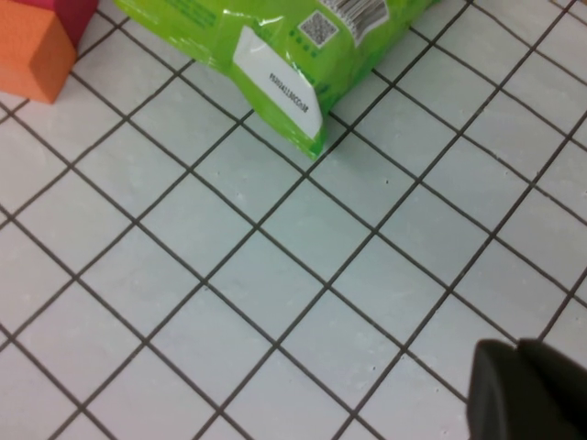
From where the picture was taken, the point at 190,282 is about 0.268 m away.
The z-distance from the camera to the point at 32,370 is 0.251 m.
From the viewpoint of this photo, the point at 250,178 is 0.289 m away.
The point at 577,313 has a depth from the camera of 0.274 m.
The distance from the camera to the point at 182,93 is 0.304 m.
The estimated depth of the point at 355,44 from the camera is 0.255 m.
